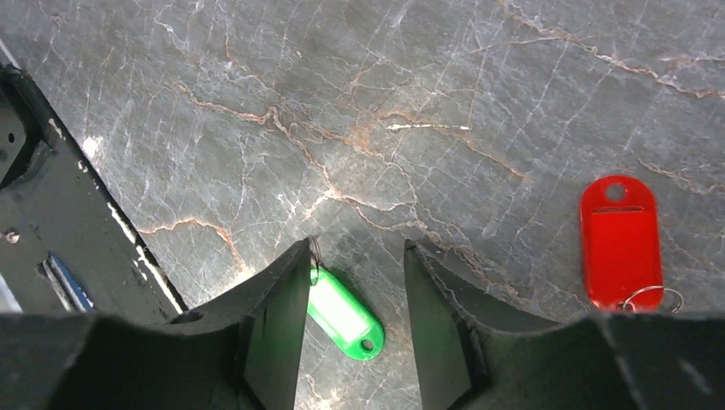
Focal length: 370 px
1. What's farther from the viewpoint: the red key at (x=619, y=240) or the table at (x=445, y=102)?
The table
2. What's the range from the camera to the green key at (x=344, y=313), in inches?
6.3 in
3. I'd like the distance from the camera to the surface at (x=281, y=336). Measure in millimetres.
94 mm
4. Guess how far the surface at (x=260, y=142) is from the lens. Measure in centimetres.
17.7 cm
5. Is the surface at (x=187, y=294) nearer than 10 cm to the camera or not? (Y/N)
N
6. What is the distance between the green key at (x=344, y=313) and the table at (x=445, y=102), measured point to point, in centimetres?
9.8 cm
